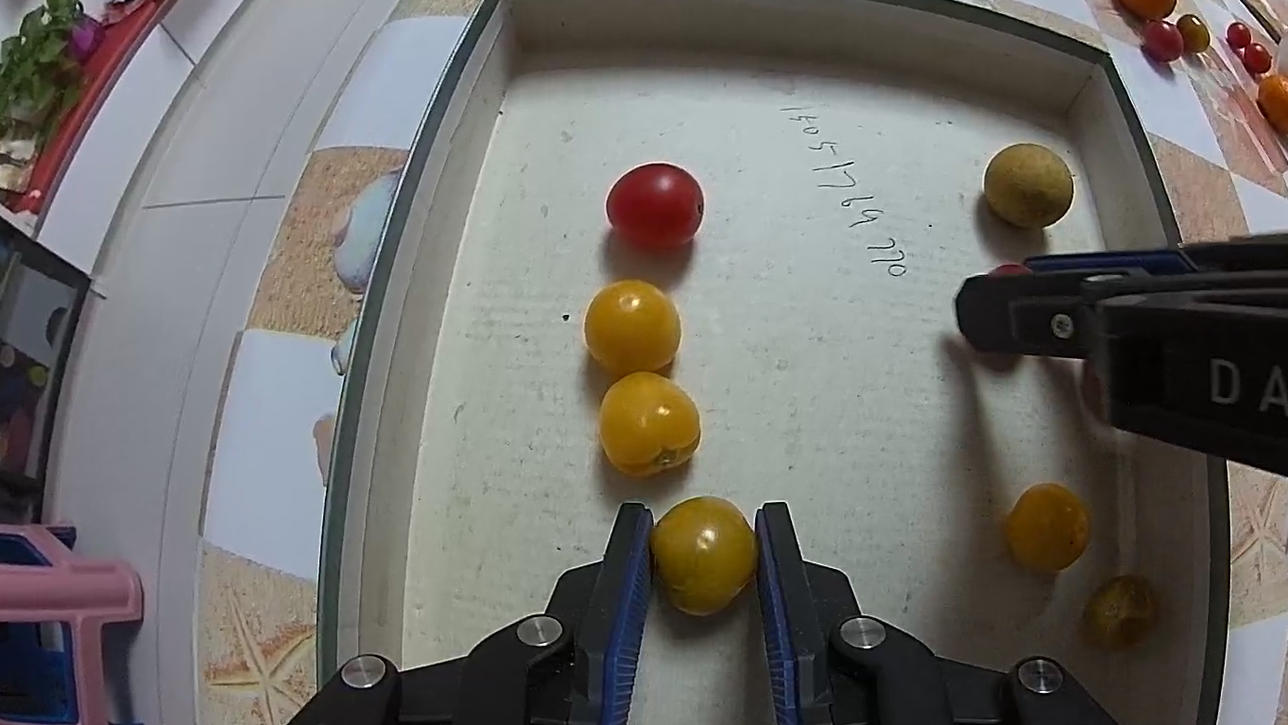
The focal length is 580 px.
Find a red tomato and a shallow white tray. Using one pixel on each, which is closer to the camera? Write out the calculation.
Red tomato: pixel (655, 204), depth ≈ 13.3 cm
Shallow white tray: pixel (796, 8), depth ≈ 15.6 cm
Compare the depths: 13.3 < 15.6
Answer: red tomato
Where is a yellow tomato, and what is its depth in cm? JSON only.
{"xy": [703, 553], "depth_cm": 10.8}
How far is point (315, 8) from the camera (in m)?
0.947
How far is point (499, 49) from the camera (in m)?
0.155
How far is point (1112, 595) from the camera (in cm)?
11.5
